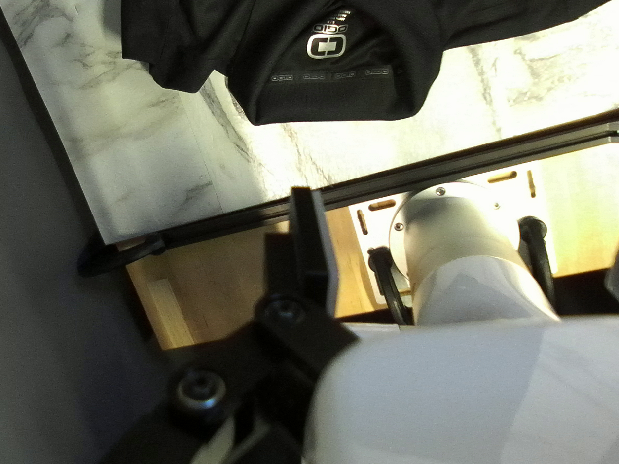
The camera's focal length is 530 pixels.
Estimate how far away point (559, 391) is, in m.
0.067
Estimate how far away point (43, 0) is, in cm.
56.0
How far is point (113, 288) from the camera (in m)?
0.697
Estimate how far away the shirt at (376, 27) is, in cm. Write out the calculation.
Real span ≈ 37.9 cm
Opposite edges: (122, 27), (546, 27)
Apparent span = 546 - 122 = 424 px
Distance from the camera = focal length × real span / apparent span = 530 × 37.9 / 424 = 47.4 cm
